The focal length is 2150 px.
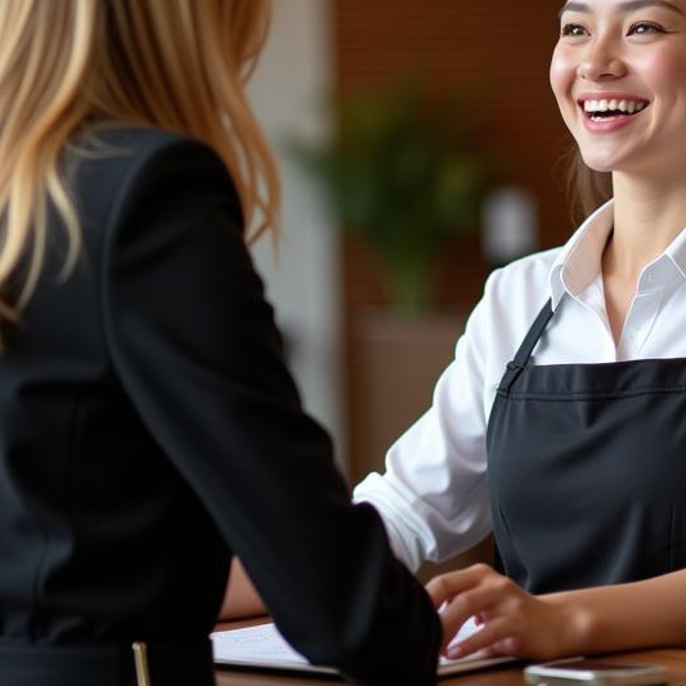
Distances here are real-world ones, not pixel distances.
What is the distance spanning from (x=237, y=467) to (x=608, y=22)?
111cm

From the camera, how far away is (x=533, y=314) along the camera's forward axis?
2.62 metres

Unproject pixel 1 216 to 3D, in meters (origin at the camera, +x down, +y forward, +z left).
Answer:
(-0.09, 1.62, 0.26)

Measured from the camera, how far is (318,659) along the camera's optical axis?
5.52ft

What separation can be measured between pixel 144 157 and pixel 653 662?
2.46ft

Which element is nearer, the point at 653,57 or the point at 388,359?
the point at 653,57

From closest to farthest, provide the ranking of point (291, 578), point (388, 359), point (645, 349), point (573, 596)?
point (291, 578) → point (573, 596) → point (645, 349) → point (388, 359)

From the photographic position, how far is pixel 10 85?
1623mm

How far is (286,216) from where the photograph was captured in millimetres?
10950

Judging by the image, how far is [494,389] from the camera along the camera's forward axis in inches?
101

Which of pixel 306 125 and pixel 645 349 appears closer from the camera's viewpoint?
pixel 645 349

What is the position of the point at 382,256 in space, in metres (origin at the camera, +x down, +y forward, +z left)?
(-0.43, 10.71, -0.20)

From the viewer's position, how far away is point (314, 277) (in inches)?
433

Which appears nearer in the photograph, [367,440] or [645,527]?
[645,527]

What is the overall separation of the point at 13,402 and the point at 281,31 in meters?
9.45

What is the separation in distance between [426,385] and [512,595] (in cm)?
808

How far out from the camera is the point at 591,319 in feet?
8.32

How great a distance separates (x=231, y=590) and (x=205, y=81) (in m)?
0.87

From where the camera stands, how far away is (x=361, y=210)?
10565 millimetres

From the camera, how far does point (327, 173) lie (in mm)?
10555

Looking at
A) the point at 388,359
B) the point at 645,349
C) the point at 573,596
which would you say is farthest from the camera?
the point at 388,359

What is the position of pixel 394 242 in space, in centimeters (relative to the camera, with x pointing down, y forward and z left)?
(-49, 1055, -25)

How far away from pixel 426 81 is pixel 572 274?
8.56 meters
